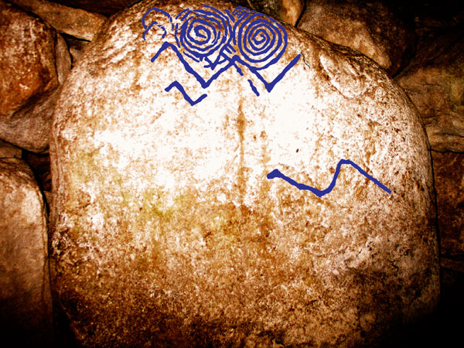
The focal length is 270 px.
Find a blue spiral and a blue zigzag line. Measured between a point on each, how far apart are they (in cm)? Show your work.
Blue spiral: pixel (258, 38), depth ≈ 92.3 cm
Blue zigzag line: pixel (225, 68), depth ≈ 88.4 cm
Difference across the image ≈ 16.2 cm
Depth difference = 92.3 - 88.4 = 3.9 cm
Distance = √(difference across the image² + depth difference²) = √(16.2² + 3.9²) = 16.7 cm
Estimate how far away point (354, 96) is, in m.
0.974
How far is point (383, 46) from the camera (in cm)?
116.3
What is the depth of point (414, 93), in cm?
116.8
